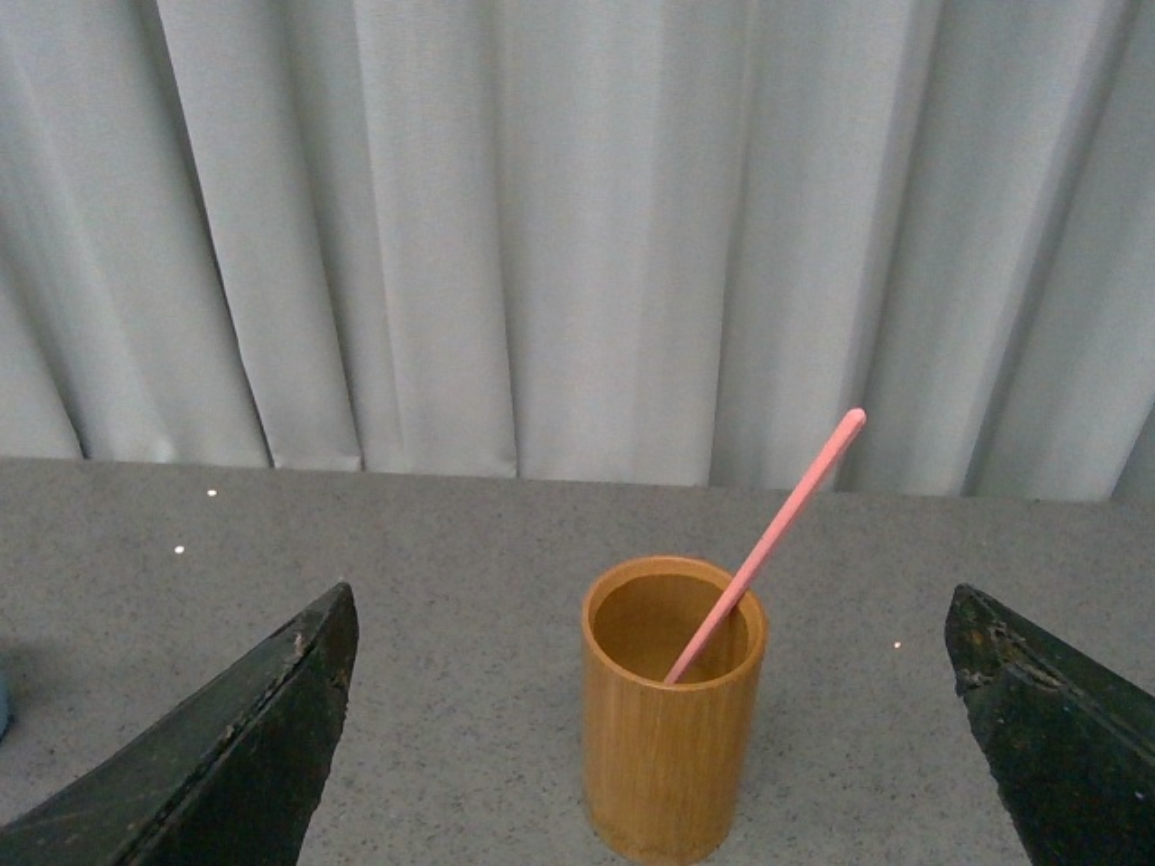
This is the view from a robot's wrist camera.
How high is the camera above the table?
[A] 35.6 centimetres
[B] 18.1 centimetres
A
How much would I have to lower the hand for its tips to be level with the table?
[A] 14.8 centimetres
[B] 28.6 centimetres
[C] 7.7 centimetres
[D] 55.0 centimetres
B
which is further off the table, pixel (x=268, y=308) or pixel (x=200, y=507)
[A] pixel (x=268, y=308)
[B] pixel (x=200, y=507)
A
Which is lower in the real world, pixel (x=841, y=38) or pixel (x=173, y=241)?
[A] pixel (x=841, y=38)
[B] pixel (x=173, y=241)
B
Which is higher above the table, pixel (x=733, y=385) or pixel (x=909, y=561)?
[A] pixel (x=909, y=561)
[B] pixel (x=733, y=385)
B
